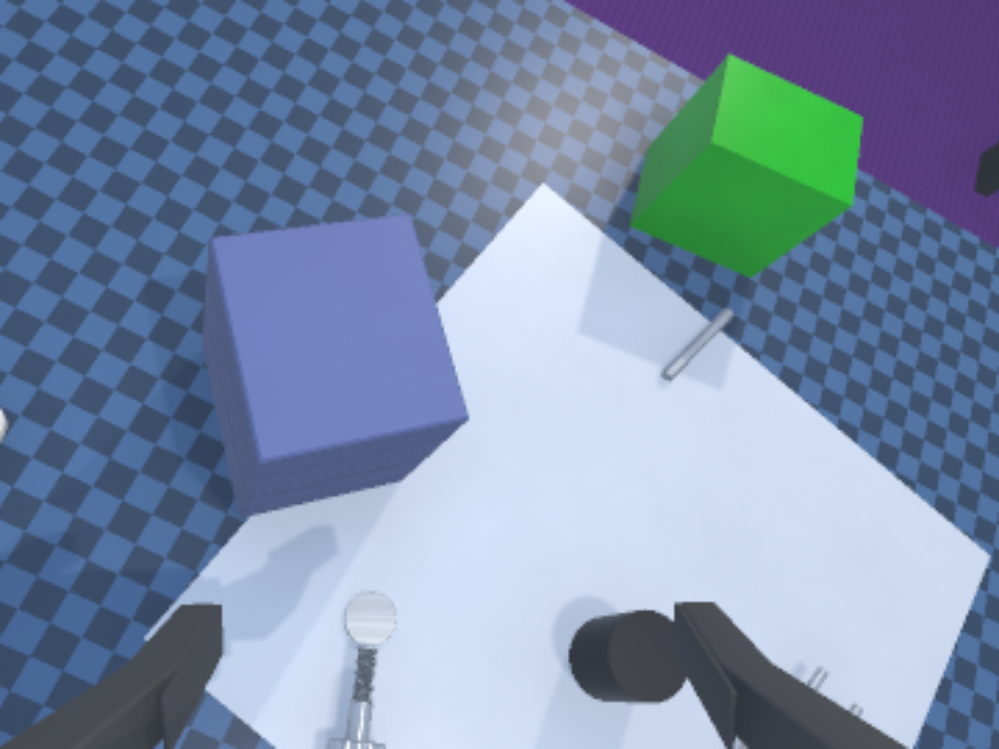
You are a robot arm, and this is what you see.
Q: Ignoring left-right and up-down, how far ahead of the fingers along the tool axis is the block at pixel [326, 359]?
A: roughly 98 mm
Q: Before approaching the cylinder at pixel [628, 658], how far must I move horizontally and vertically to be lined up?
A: right: 61 mm and down: 73 mm
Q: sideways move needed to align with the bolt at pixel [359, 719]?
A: left: 29 mm
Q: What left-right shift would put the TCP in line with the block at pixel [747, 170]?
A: right: 119 mm
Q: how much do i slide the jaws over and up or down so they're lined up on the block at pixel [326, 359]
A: left: 34 mm and up: 34 mm
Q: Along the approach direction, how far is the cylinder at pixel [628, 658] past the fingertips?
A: roughly 134 mm
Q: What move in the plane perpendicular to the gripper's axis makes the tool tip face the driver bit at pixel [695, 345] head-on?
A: right: 108 mm and up: 21 mm
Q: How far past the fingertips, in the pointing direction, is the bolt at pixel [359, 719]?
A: roughly 123 mm
